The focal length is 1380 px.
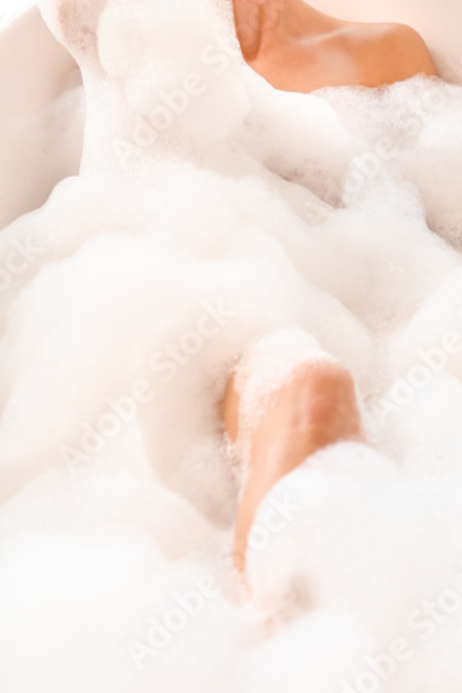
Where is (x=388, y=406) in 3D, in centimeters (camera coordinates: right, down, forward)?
(18, 7, 153)

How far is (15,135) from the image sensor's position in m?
1.83

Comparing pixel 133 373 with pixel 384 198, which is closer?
pixel 133 373

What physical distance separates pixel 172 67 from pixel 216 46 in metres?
0.06

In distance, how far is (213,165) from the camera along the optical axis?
1.77 m

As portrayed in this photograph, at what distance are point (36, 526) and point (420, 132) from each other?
91cm

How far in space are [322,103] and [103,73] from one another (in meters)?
0.33

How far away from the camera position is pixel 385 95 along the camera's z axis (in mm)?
1988

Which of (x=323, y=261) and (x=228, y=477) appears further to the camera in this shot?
(x=323, y=261)

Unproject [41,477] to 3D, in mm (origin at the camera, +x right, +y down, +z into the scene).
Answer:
(-189, 131, 1387)

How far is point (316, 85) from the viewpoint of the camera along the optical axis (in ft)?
6.47

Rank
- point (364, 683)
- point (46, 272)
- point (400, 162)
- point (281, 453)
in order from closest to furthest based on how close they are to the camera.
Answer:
point (364, 683) < point (281, 453) < point (46, 272) < point (400, 162)

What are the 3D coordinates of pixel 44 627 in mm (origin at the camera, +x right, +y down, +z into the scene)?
(-152, 229, 1130)

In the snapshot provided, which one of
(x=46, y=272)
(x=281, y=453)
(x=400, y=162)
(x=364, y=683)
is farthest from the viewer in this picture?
(x=400, y=162)

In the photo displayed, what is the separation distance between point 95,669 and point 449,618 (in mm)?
293

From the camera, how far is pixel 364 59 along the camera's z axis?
6.48 feet

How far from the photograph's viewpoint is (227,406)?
150 cm

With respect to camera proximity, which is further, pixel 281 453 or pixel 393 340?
pixel 393 340

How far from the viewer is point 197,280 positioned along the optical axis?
1.58m

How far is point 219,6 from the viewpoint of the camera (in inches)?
70.7

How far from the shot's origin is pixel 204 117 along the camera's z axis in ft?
5.77

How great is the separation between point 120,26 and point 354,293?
0.45 m

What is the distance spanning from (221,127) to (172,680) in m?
0.87
